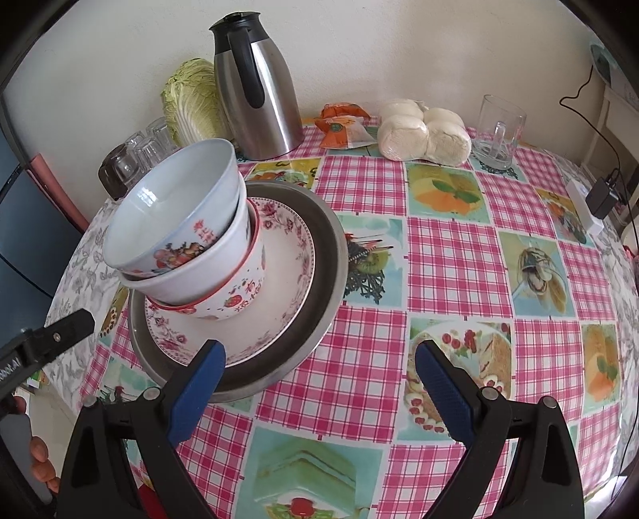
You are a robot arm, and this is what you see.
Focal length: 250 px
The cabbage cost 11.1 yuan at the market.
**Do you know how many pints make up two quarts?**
Four pints

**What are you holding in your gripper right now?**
Nothing, it's empty.

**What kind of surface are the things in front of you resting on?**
They are on a table covered with a pink and white checked cloth that has food pictures on it.

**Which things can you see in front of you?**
I can see stacked bowls on a plate and a round metal tray, a steel jug with a black handle, a cabbage, glass mugs, an orange packet and some white bundles.

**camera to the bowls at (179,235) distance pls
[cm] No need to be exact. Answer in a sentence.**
The z-distance from the camera to the bowls at (179,235) is 10 cm.

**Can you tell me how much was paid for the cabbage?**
11.1 yuan

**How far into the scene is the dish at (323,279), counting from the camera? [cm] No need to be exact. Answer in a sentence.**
The distance between the lens and the dish at (323,279) is 18 cm.

